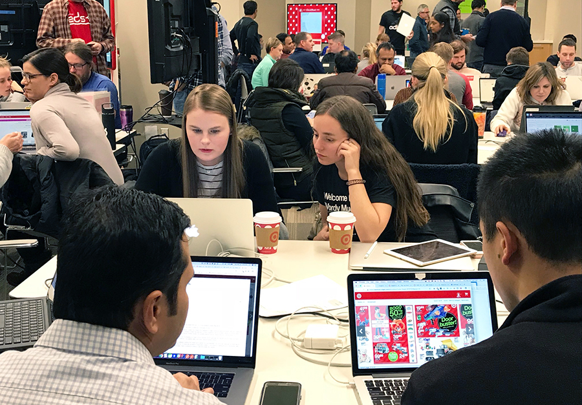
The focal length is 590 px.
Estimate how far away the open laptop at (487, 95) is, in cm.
619.1
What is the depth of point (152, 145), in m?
4.244
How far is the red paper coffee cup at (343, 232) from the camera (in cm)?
221.1
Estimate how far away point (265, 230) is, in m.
2.197
